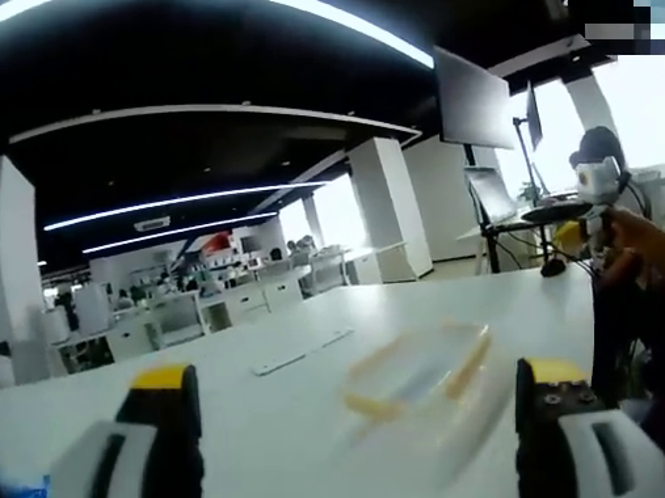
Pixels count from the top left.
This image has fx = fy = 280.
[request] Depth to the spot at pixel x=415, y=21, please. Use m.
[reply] Approximately 2.13 m.
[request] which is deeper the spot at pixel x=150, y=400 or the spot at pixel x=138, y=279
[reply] That would be the spot at pixel x=138, y=279.
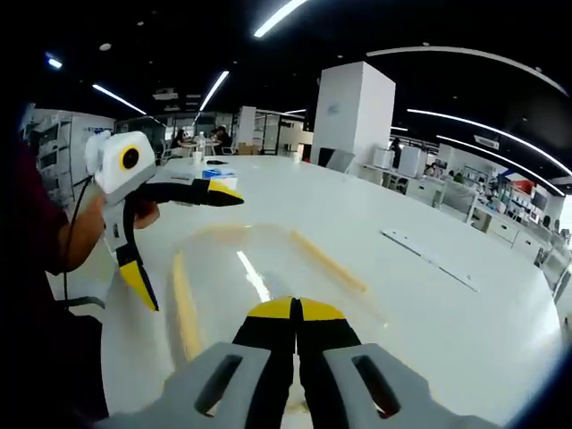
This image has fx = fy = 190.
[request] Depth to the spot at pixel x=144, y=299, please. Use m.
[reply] Approximately 0.11 m.
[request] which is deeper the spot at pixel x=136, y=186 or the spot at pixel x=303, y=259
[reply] That would be the spot at pixel x=303, y=259.
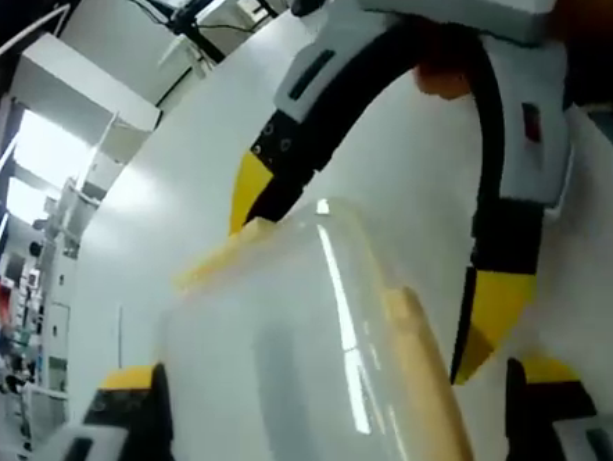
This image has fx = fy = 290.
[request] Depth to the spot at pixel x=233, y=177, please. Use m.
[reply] Approximately 0.30 m.
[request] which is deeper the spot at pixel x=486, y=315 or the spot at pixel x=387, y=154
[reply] That would be the spot at pixel x=387, y=154.
